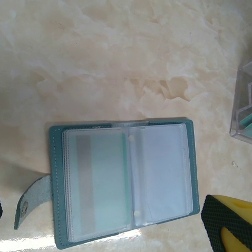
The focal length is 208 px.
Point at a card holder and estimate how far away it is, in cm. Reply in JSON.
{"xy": [122, 182], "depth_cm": 19.1}
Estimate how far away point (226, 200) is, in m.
0.082
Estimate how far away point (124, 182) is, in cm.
19.2
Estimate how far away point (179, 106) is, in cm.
23.3
